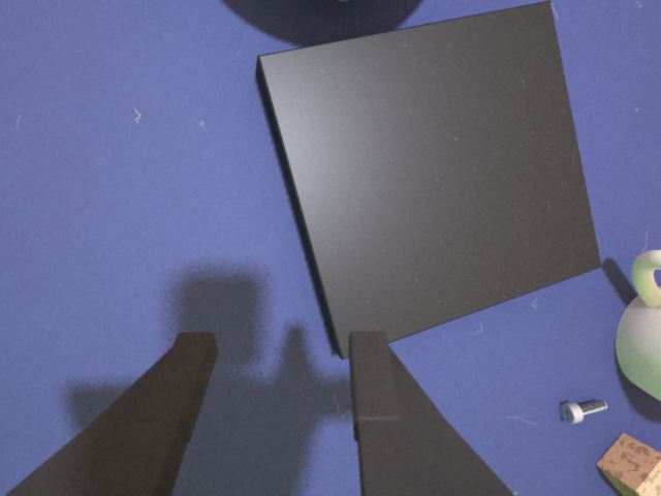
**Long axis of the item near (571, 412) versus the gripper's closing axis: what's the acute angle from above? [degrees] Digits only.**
6

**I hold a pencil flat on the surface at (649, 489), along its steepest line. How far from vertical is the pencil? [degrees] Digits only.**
89

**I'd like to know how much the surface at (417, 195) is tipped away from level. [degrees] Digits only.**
0

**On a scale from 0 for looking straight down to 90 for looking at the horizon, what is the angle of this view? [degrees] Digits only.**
13

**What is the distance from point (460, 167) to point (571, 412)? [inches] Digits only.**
6

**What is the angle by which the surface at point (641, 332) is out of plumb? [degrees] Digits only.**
8

